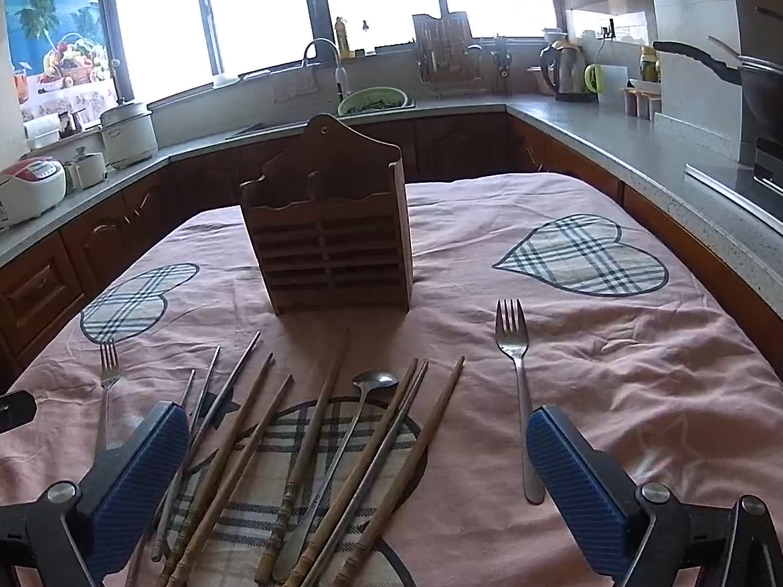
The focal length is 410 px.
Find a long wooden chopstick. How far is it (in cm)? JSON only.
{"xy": [300, 469], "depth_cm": 24.4}
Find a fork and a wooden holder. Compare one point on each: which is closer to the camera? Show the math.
Fork: at (512, 336), depth ≈ 32.4 cm
Wooden holder: at (326, 218), depth ≈ 36.3 cm
Depths: 32.4 < 36.3
Closer: fork
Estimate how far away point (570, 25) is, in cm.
168.2
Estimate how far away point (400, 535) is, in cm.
19.7
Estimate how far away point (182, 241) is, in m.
0.685
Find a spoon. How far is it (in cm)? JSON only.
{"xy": [367, 381], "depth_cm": 30.5}
